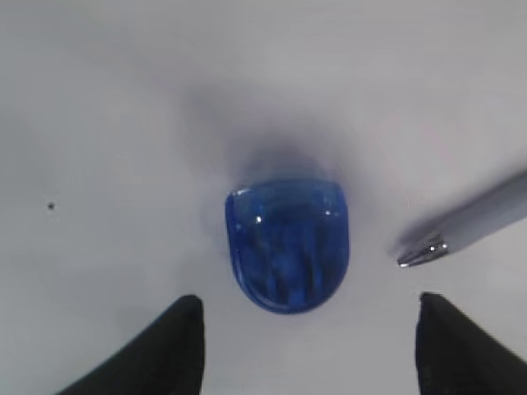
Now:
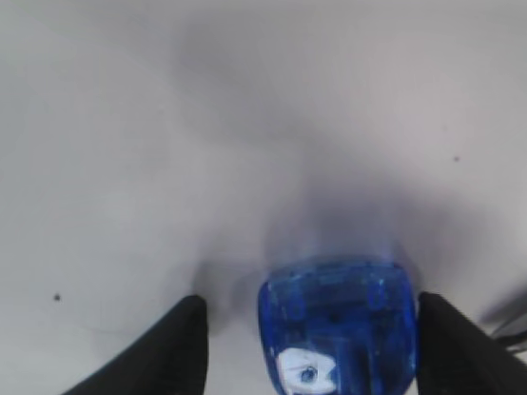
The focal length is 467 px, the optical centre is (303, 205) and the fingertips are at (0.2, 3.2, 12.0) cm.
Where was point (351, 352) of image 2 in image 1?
[298, 249]
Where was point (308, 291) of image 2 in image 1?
[265, 198]
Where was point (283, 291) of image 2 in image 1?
[246, 198]
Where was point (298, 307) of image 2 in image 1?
[257, 210]
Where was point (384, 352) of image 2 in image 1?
[324, 250]
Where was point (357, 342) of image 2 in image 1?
[302, 240]
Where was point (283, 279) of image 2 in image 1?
[245, 191]
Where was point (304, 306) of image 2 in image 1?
[262, 208]
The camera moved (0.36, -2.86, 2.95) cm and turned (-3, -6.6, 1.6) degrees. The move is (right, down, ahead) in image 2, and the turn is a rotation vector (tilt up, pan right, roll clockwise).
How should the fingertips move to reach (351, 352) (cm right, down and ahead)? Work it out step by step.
In image 1: (298, 249)
Lens distortion: small
Without the rotation = (298, 249) rotated by (3, 6.6, -1.6) degrees = (353, 224)
Shift in y = 224 - 352 = -128 px
Pixels from centre = 224 - 205 = 19 px
Depth = (focal length * move down - pixels from centre * move ahead) / shift = (467 * (-2.86) - 19 * 2.95) / (-128) = (-1335.62 - 56.05) / (-128) = -1391.67 / (-128) = 10.9 cm
Right of the camera = (x - centre x) * depth / focal length = (351 - 303) * 10.9 / 467 = 1.1 cm
Down from the camera = (y - centre y) * depth / focal length = (352 - 205) * 10.9 / 467 = 3.4 cm
From the fingertips = (right, down, depth) - fingertips = (1.1, 3.4, 10.9) - (0.2, 3.2, 12.0) = (0.9, 0.2, -1.1) cm
Would the fingertips close on that exact spot? yes
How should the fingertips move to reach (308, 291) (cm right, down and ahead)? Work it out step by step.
In image 1: (265, 198)
Lens distortion: small
Without the rotation = (265, 198) rotated by (3, 6.6, -1.6) degrees = (318, 174)
Shift in y = 174 - 291 = -117 px
Pixels from centre = 174 - 205 = -31 px
Depth = (focal length * move down - pixels from centre * move ahead) / shift = (467 * (-2.86) - (-31) * 2.95) / (-117) = (-1335.62 - (-91.45)) / (-117) = -1244.17 / (-117) = 10.6 cm
Right of the camera = (x - centre x) * depth / focal length = (308 - 303) * 10.6 / 467 = 0.1 cm
Down from the camera = (y - centre y) * depth / focal length = (291 - 205) * 10.6 / 467 = 2.0 cm
From the fingertips = (right, down, depth) - fingertips = (0.1, 2.0, 10.6) - (0.2, 3.2, 12.0) = (-0.1, -1.2, -1.4) cm
Would the fingertips close on that exact spot? maybe
